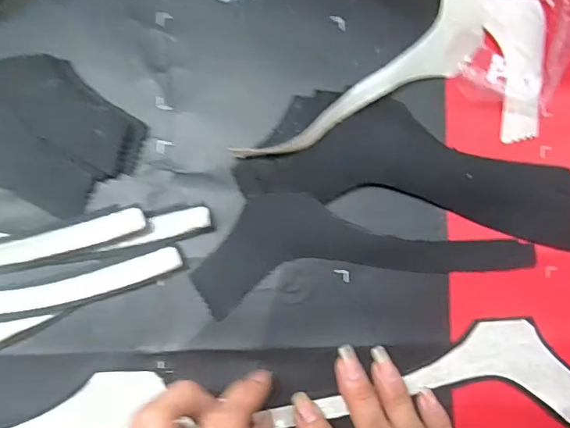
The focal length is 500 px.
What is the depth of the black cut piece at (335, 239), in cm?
27.9
